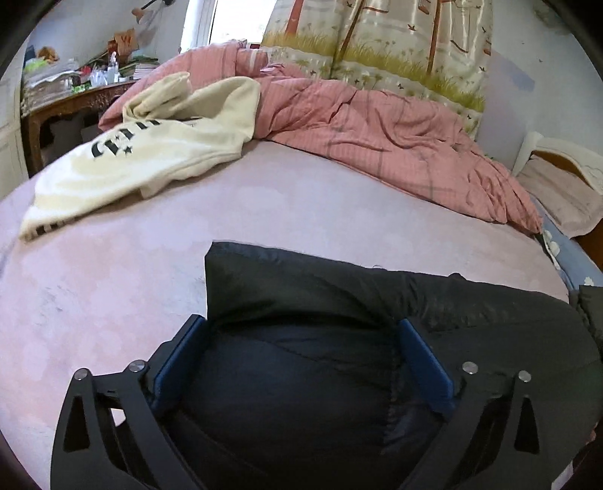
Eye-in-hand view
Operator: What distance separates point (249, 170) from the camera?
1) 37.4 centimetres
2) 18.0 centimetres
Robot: 1) 37.4 centimetres
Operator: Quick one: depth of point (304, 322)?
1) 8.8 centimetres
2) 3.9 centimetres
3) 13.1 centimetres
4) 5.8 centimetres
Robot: 3) 13.1 centimetres
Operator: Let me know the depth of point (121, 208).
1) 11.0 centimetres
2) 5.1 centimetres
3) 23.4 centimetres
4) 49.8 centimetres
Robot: 3) 23.4 centimetres
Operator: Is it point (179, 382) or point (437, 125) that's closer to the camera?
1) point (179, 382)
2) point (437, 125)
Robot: 1) point (179, 382)
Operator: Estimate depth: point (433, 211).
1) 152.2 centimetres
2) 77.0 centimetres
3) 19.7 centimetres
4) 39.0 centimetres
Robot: 4) 39.0 centimetres
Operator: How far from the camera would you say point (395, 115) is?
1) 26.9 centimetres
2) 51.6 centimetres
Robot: 2) 51.6 centimetres
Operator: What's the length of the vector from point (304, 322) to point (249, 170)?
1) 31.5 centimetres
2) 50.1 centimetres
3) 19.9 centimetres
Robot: 1) 31.5 centimetres
